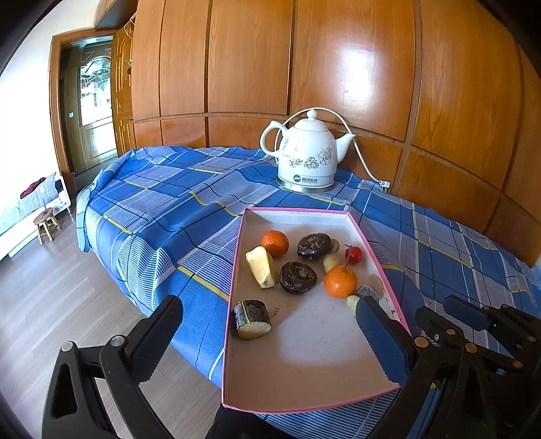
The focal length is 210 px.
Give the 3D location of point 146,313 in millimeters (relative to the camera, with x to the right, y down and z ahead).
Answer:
(-215, 138, 300)

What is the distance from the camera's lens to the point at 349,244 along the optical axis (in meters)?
0.325

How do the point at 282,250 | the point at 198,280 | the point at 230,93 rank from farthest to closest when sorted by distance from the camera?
the point at 230,93 > the point at 282,250 > the point at 198,280

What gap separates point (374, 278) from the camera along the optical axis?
0.829ft

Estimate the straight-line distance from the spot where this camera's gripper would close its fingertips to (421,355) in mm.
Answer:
98

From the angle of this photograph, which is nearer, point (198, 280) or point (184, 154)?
point (198, 280)

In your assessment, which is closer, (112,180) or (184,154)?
(112,180)

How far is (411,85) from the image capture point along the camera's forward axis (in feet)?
1.163

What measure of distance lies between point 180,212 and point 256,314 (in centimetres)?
28.2

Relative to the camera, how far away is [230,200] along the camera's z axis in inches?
16.60

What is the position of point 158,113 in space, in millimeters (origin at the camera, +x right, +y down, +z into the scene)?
(-605, -670, 884)

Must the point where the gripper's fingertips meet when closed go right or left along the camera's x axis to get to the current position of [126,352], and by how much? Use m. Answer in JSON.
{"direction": "left", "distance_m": 0.053}

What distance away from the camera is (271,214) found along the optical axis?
361mm

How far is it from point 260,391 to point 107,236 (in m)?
0.413

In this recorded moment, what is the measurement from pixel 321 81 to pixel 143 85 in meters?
1.057

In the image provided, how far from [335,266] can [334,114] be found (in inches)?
19.78

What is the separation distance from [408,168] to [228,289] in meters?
0.590

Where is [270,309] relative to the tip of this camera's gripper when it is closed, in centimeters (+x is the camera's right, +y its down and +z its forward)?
(0.2, 5.0, 9.7)

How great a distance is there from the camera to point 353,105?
0.484 metres

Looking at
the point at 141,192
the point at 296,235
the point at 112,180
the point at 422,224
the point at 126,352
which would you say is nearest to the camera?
the point at 126,352

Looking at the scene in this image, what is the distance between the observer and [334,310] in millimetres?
227

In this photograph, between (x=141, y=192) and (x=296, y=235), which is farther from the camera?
(x=141, y=192)

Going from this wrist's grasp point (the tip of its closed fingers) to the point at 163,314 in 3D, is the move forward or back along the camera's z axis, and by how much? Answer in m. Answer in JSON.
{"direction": "back", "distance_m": 0.049}

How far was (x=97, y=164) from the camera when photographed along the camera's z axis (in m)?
2.571

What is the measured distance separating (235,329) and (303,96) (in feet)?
2.149

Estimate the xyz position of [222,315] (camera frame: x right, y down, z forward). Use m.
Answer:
(-0.053, 0.091, 0.221)

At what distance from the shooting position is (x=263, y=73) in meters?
0.553
